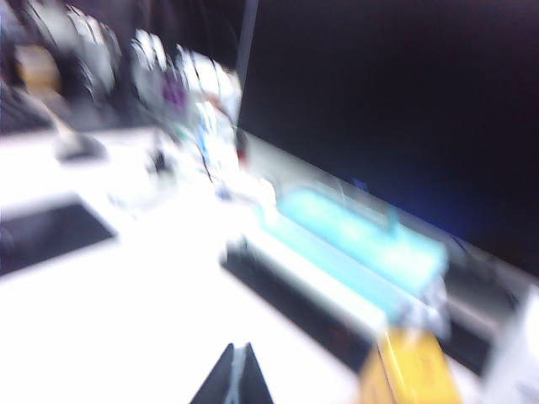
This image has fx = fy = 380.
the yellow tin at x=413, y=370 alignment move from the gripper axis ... 5.2 inches to the right; 9.1 inches down
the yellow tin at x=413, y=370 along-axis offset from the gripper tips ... 6.2 inches
